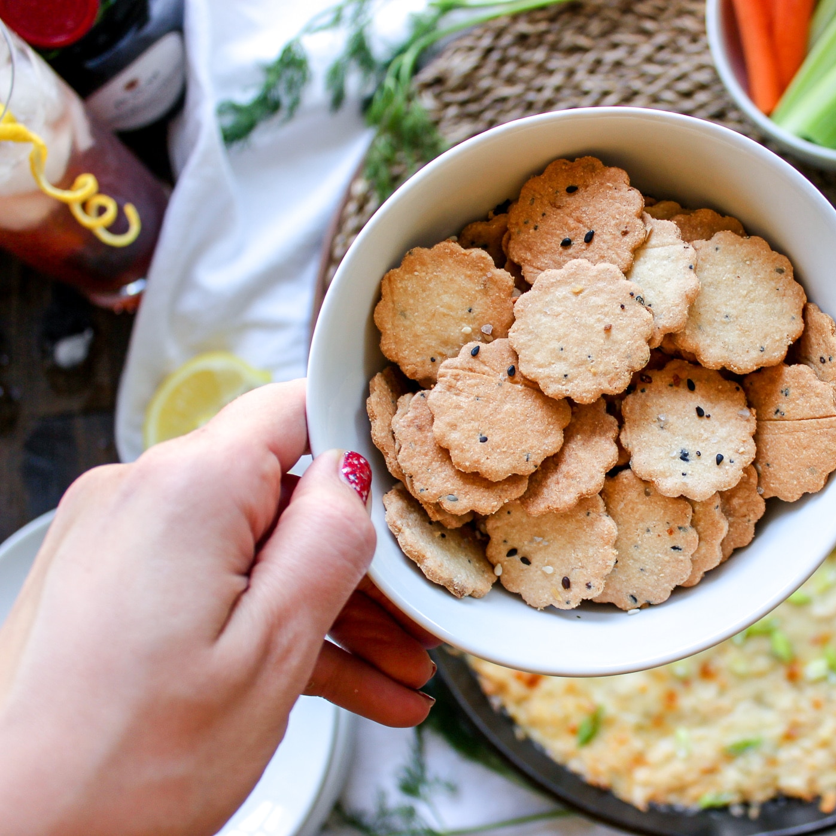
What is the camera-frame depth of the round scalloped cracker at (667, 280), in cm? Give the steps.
Opposite edges: (644, 213), (682, 328)
True size across the line of sight ~ 3.5 cm
Size in the image = sqrt((682 - 644)**2 + (328 - 213)**2) = 121 px
Focal length ~ 1560 px
Distance from the camera = focal length * true size / size in the image = 1560 * 3.5 / 121 = 45.1 cm
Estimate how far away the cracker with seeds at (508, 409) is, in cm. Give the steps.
Opposite edges: (444, 360), (539, 464)
True size across the line of sight ~ 4.0 cm
Size in the image = sqrt((539 - 444)**2 + (464 - 360)**2) = 141 px
Distance from the camera = focal length * true size / size in the image = 1560 * 4.0 / 141 = 44.3 cm
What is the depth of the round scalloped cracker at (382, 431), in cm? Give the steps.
Opposite edges: (394, 366), (391, 474)
True size across the line of sight ~ 3.1 cm
Size in the image = sqrt((394 - 391)**2 + (474 - 366)**2) = 108 px
Distance from the camera = focal length * true size / size in the image = 1560 * 3.1 / 108 = 44.8 cm
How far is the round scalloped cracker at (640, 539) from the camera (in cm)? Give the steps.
Opposite edges: (628, 469), (628, 609)
True size across the line of sight ~ 4.1 cm
Size in the image = 609 - 469 = 140 px
Distance from the camera = focal length * true size / size in the image = 1560 * 4.1 / 140 = 45.7 cm
